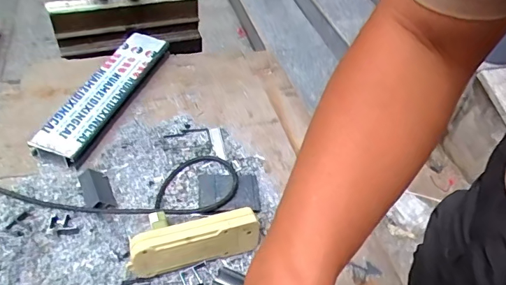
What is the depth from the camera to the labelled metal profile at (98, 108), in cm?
75.0
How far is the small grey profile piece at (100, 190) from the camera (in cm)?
60.6
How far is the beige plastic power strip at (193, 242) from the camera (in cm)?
54.8
